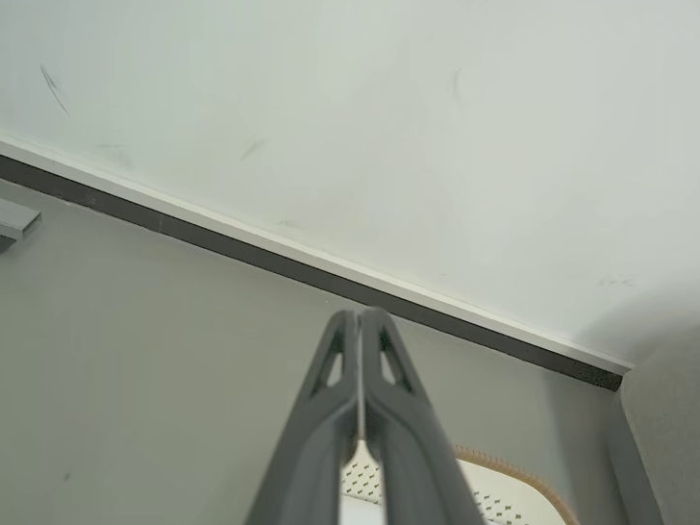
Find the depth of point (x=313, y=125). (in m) The distance between the lens and point (x=313, y=125) is 0.609m.
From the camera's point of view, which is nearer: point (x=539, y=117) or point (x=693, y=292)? Comparing how far point (x=539, y=117) and point (x=693, y=292) are from the camera, the nearer is point (x=539, y=117).
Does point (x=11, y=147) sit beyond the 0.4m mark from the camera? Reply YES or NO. YES
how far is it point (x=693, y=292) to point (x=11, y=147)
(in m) The distance of point (x=693, y=292) from point (x=11, y=147) is about 1.031m.
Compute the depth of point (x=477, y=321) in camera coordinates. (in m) As far as I can tell, point (x=477, y=321) is 0.778m from the camera.
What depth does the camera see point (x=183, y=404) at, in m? The z-distance from the camera to point (x=183, y=404) is 0.548m.
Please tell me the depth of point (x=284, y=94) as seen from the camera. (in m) Point (x=284, y=94) sits 0.587m from the camera.
